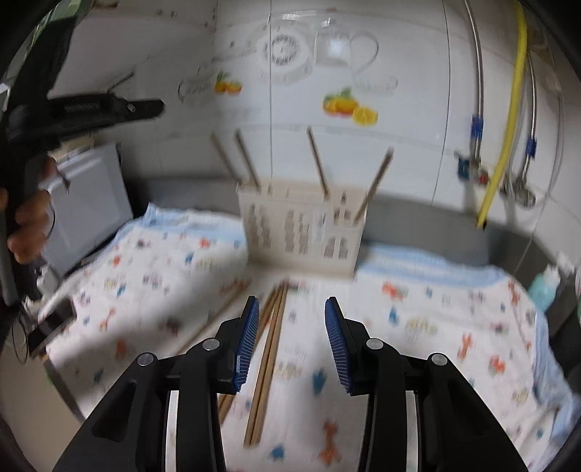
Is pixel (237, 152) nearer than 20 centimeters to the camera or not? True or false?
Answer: false
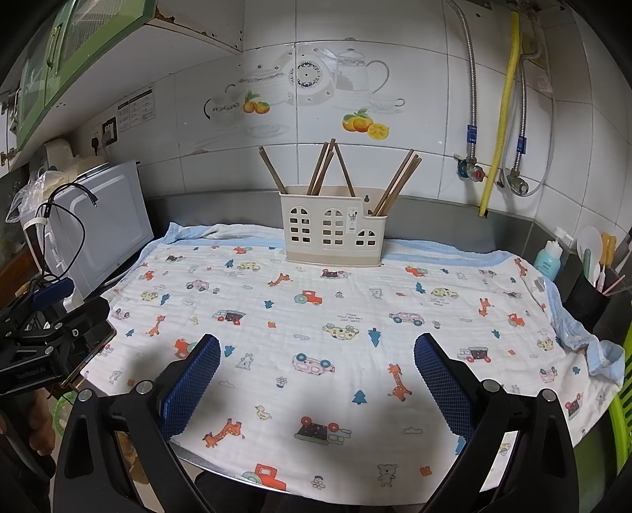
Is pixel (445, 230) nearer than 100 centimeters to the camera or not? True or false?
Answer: true
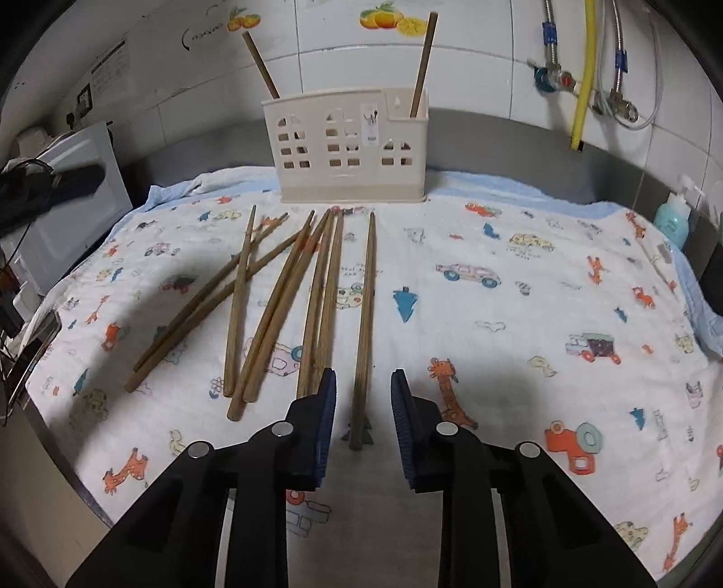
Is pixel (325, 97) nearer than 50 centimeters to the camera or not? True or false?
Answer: true
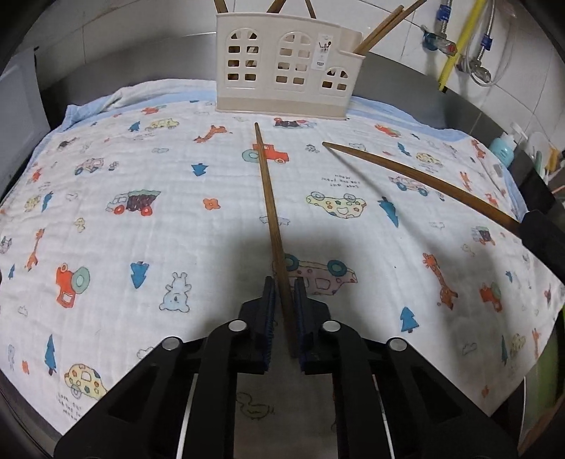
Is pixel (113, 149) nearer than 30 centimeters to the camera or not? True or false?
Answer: true
